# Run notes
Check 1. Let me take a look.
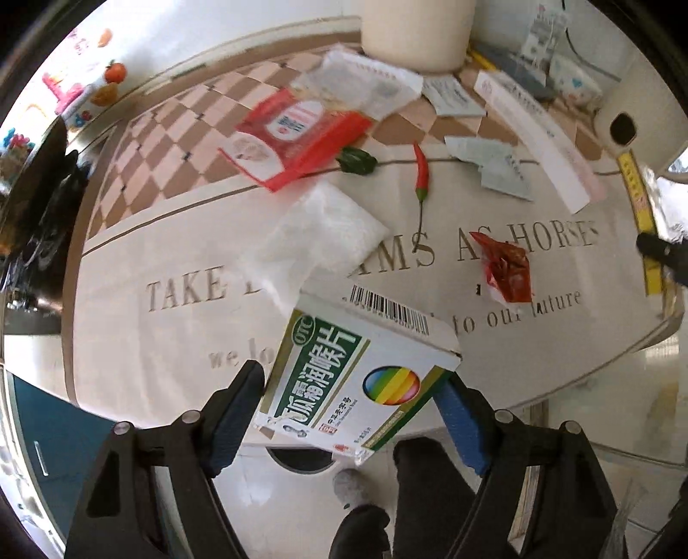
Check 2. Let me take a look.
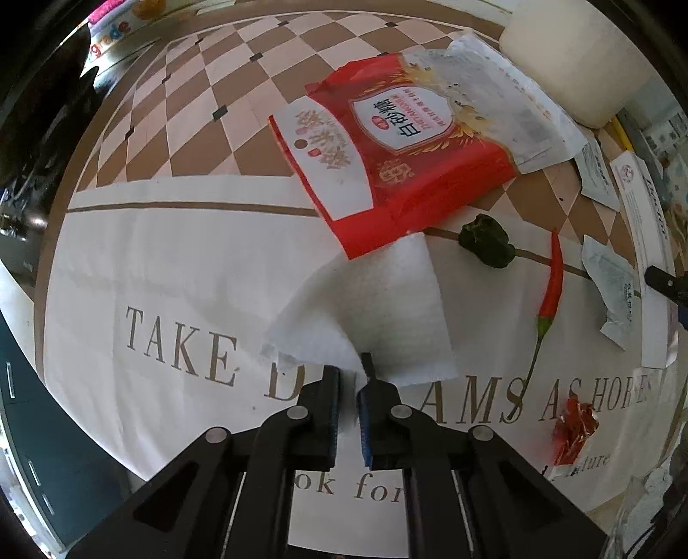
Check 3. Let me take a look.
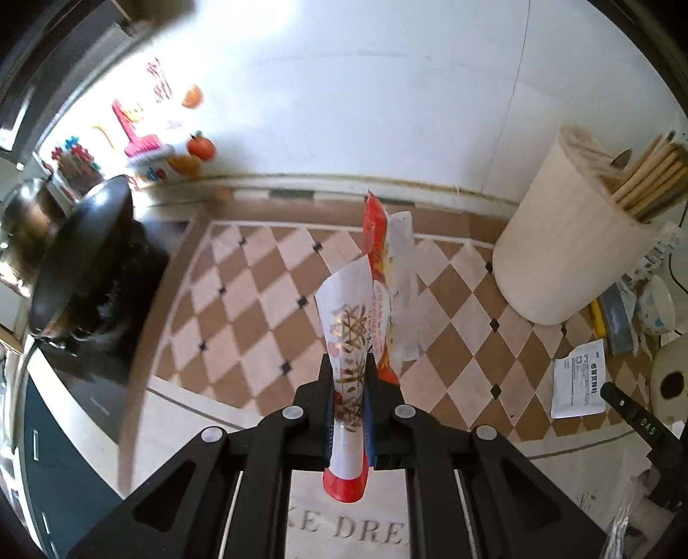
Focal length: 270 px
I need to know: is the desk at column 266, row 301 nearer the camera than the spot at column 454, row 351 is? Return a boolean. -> false
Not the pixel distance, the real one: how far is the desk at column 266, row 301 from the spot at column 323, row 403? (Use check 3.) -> 34.3 cm
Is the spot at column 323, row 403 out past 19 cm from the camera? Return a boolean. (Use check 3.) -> false
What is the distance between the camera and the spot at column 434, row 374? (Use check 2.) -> 13.7 cm
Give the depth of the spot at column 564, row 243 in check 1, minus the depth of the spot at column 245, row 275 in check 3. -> -19.9 cm
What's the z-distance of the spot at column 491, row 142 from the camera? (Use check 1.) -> 27.0 cm
